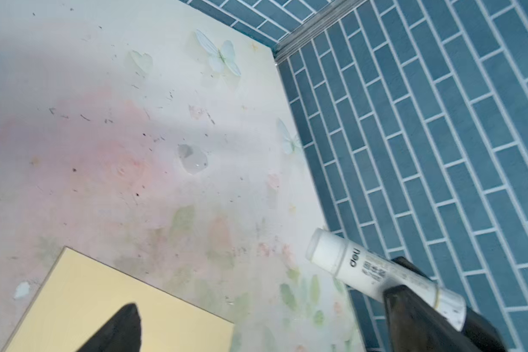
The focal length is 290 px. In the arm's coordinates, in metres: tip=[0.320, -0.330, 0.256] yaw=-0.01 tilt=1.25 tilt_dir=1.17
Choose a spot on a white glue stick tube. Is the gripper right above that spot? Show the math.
White glue stick tube: at (370, 274)
Going straight down, the gripper lands at: (22, 345)
Offset right in the image ≈ 0.106 m
Offset up in the image ≈ 0.030 m
Image right, in the arm's axes = (cos(yaw), sin(yaw)) = (cos(-0.01), sin(-0.01)) = (1.000, -0.010)
Image up, in the arm's axes = (-sin(yaw), cos(yaw)) = (0.010, 1.000)
Move = offset right × image right + offset up × image up = 0.106 × (1.000, -0.010) + 0.030 × (0.010, 1.000) = (0.106, 0.029) m
New position = tip + move = (0.320, -0.330) + (0.106, 0.029) = (0.426, -0.301) m
Distance to move = √(0.106² + 0.029²) = 0.110 m
Lined up (within 0.02 m)? 0.110 ≥ 0.02, so no
